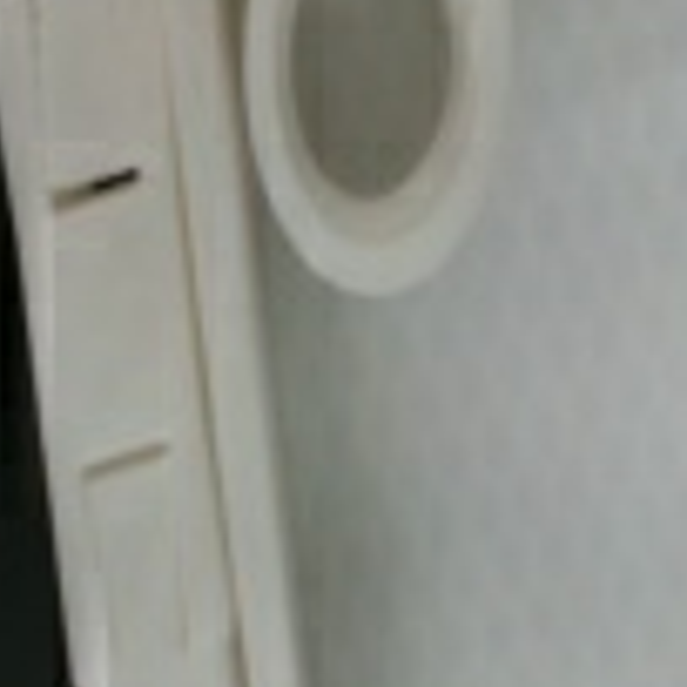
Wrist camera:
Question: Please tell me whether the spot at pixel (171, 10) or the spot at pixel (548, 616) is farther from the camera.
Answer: spot at pixel (548, 616)

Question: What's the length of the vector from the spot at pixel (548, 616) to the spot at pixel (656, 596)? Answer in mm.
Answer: 16

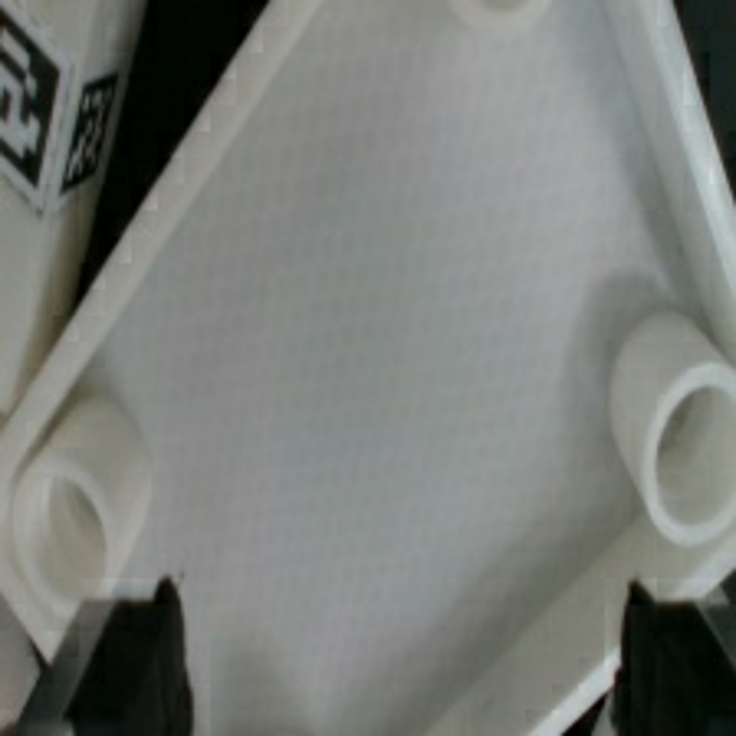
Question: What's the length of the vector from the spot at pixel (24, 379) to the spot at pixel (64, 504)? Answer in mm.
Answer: 34

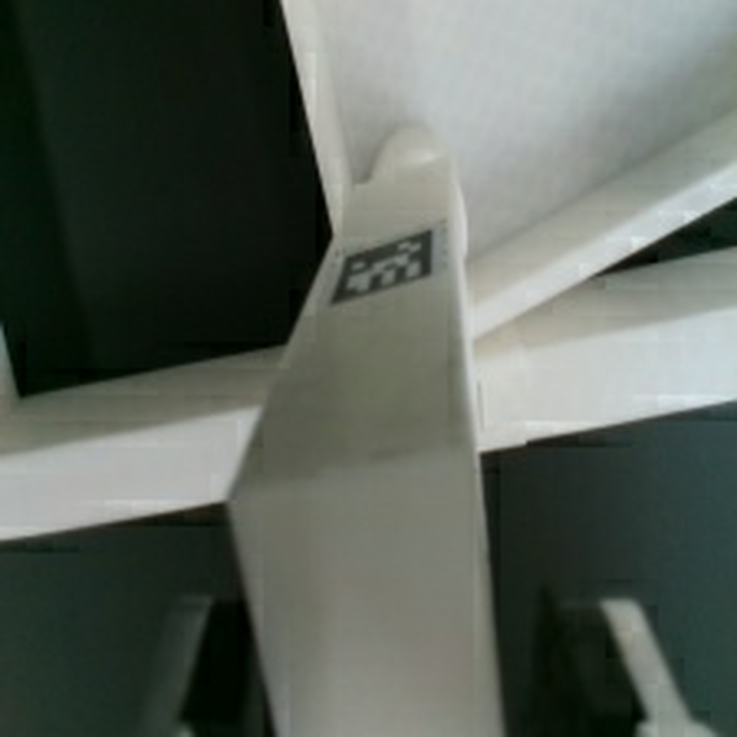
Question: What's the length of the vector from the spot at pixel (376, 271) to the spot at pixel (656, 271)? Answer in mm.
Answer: 140

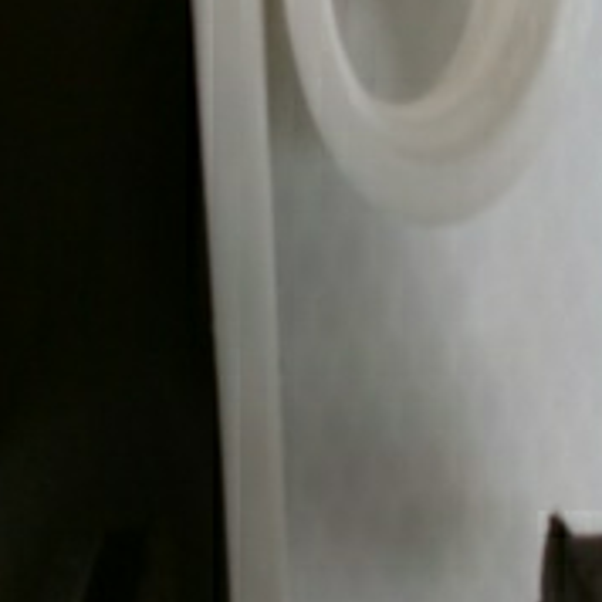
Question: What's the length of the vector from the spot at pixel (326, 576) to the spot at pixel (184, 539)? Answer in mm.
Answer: 27

